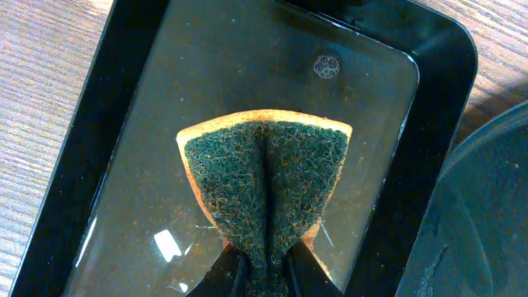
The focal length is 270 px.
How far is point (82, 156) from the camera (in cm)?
13.6
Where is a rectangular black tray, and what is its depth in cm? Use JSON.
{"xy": [397, 21], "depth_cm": 15.7}
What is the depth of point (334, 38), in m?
0.17
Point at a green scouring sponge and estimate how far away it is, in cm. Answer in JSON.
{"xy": [262, 156], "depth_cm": 8.9}
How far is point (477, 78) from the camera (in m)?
0.19
